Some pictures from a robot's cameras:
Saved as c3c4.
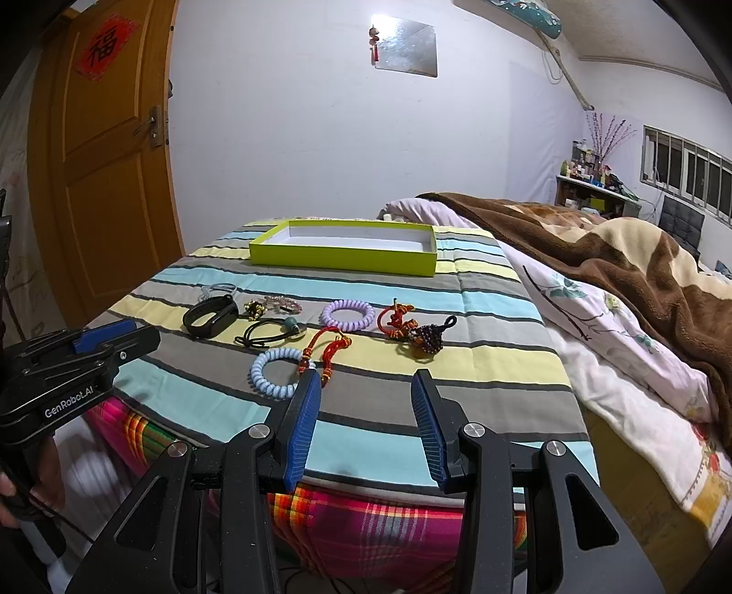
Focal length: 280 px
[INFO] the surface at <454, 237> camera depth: 51.5 centimeters
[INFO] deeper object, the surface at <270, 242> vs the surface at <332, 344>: The surface at <270, 242>
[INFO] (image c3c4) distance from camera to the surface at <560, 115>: 150.5 centimeters
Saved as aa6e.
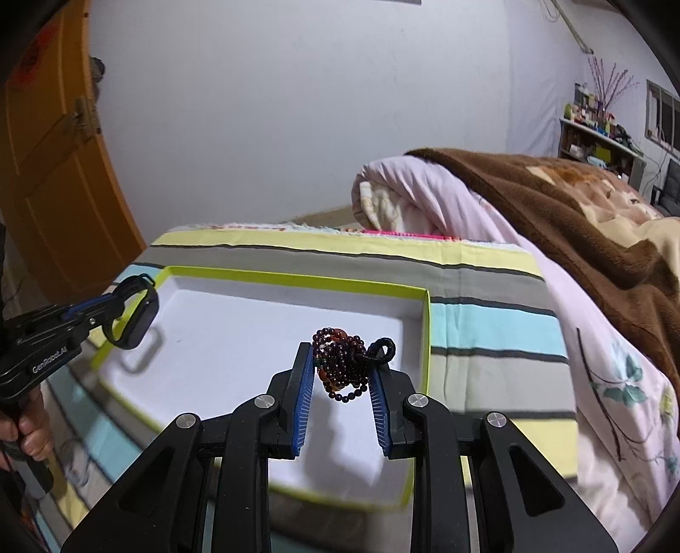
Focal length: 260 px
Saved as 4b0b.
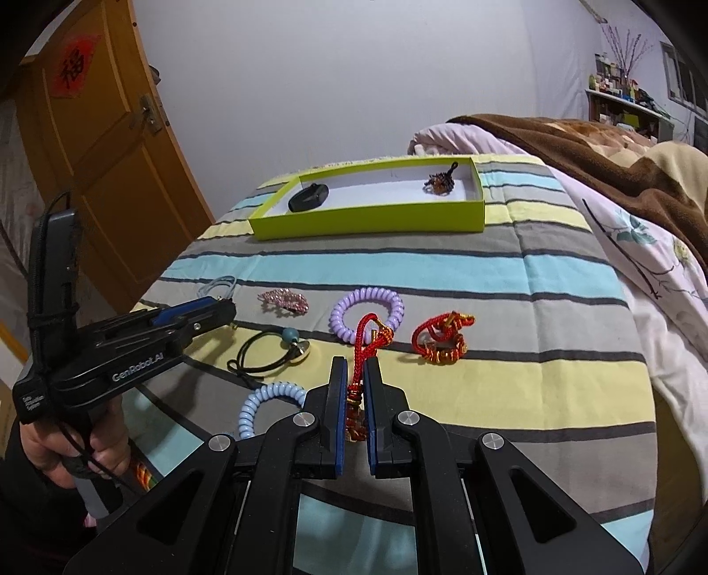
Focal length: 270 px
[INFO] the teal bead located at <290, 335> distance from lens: 19.5 centimeters
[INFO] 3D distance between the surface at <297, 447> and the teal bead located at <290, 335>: 13.3 centimeters
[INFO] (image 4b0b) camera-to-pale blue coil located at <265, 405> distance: 16.4 centimeters
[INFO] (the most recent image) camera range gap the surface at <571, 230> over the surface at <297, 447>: 13.9 centimeters
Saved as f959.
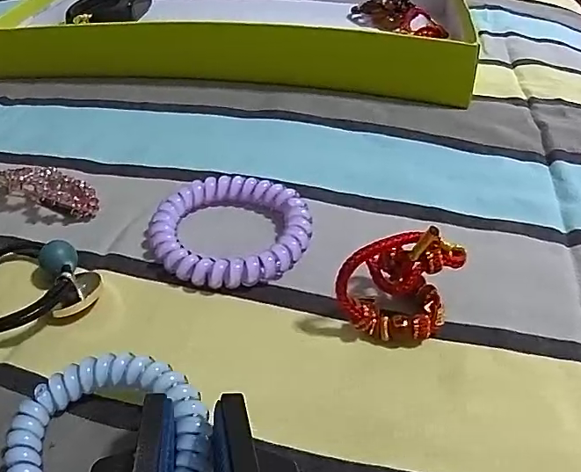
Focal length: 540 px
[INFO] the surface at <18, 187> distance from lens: 20.5 centimeters
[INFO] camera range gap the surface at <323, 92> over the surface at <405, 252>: 10.7 centimeters
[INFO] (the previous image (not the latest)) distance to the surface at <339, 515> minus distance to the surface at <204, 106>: -82.4 centimeters
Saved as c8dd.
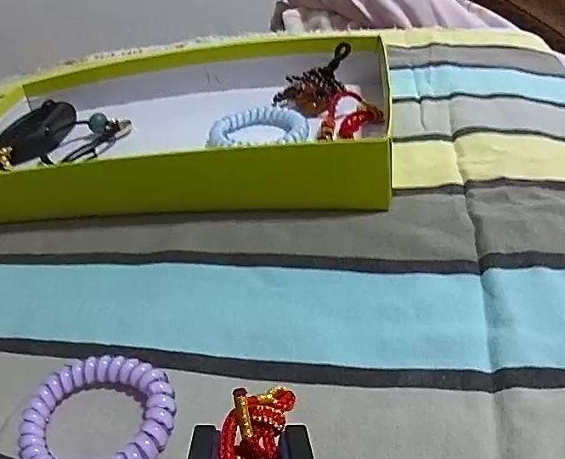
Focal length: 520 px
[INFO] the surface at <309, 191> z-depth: 22.2 centimeters
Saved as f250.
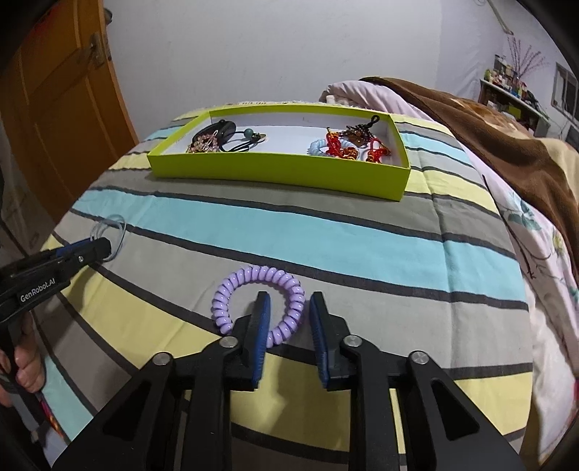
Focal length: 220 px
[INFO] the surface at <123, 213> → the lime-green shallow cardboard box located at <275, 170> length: 17.6 centimeters
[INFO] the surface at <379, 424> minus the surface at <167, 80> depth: -80.1 centimeters
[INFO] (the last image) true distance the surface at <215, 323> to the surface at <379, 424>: 10.6 centimeters
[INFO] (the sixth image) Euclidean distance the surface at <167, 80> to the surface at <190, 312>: 131.9 centimeters
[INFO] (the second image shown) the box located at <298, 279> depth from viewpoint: 22.0 centimeters
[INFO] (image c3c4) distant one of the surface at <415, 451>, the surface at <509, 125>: The surface at <509, 125>
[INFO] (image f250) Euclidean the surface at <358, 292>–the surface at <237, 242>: 9.1 centimeters
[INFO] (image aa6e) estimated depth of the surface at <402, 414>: 7.4 centimeters
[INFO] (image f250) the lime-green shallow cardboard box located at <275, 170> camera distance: 18.7 centimeters
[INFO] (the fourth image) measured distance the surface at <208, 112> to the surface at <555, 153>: 16.2 centimeters
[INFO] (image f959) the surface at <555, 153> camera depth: 22.6 centimeters
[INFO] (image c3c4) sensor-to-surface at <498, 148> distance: 154.3 centimeters
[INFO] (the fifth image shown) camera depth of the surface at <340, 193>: 22.1 centimeters
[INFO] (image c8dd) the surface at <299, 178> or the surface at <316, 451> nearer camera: The surface at <316, 451>
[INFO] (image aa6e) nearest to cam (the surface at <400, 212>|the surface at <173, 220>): The surface at <400, 212>
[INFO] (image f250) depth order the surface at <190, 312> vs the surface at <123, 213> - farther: The surface at <123, 213>
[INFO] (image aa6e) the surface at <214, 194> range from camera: 109.3 centimeters
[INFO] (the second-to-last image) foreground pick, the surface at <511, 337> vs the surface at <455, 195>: The surface at <511, 337>
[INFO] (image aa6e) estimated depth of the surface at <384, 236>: 29.9 centimeters
